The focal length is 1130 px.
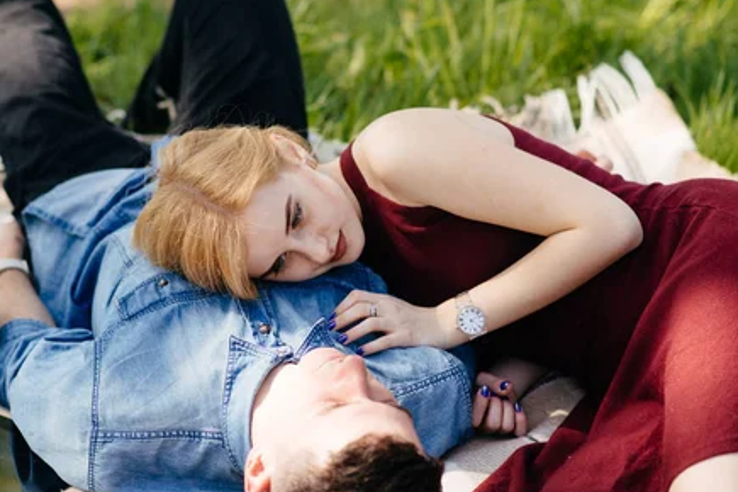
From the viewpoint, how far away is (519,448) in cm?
232

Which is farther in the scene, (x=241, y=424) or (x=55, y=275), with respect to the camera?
(x=55, y=275)

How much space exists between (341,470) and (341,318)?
615 millimetres

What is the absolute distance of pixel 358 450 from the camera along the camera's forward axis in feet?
6.06

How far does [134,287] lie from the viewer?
2551 mm

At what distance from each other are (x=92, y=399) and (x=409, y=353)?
0.68 m

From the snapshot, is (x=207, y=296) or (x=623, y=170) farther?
(x=623, y=170)

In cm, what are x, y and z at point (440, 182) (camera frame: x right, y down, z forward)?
(15, -13, 239)

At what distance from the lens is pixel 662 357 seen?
2191 millimetres

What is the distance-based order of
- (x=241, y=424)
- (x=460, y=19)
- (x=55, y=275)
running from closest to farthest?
(x=241, y=424)
(x=55, y=275)
(x=460, y=19)

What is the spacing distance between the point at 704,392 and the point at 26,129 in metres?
2.11

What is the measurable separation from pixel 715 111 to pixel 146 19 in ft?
8.03

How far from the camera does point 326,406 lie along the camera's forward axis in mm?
2045

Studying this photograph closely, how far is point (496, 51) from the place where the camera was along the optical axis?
4.03m

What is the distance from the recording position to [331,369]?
2156mm

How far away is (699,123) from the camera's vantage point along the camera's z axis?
11.5ft

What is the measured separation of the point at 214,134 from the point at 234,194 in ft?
0.84

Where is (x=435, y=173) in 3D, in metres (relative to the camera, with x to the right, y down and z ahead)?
(0.14, -0.15, 2.38)

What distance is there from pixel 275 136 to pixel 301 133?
2.45 feet

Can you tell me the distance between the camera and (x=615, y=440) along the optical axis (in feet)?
7.19

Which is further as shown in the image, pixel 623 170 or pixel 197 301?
pixel 623 170

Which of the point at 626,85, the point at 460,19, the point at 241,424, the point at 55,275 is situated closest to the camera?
the point at 241,424

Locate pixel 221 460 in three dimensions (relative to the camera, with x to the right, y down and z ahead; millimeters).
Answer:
(-302, 439, 2295)
